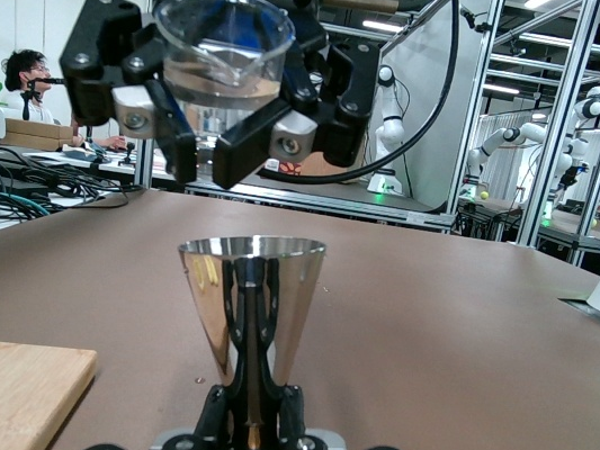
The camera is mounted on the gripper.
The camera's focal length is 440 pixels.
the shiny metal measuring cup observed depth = 12.0 cm
